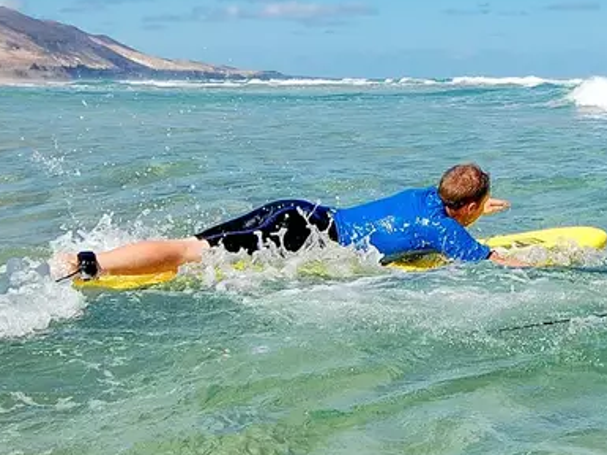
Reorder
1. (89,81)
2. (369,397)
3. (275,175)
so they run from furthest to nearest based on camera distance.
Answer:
(89,81)
(275,175)
(369,397)

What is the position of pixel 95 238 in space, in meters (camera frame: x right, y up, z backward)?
(-1.56, -0.08, -8.70)

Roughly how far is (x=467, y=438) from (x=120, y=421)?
1.35 m

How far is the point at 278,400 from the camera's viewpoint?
15.2ft

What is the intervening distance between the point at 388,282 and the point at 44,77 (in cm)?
6529

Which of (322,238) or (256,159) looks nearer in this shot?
(322,238)

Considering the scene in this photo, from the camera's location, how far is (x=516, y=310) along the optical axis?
20.2 ft

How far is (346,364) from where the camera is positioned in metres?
5.12

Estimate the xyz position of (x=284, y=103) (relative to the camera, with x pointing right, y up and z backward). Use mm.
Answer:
(-621, 4276, -39069)

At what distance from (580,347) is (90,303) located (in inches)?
112

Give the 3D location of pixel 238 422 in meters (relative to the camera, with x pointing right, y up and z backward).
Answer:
(-0.24, -0.74, -4.35)

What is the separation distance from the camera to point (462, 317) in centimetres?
605

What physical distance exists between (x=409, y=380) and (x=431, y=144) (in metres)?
13.9

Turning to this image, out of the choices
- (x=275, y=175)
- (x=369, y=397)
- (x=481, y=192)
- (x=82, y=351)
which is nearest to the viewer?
(x=369, y=397)

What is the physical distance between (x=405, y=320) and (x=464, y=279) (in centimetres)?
118

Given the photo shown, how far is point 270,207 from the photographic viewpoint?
765cm

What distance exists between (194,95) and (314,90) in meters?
11.2

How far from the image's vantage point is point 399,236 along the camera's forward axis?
24.0ft

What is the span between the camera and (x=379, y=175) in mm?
13901

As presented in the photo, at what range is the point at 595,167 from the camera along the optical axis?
45.3 feet

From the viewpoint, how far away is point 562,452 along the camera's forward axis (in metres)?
3.90

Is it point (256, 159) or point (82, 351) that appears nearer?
point (82, 351)

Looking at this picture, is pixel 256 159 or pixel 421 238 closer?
pixel 421 238
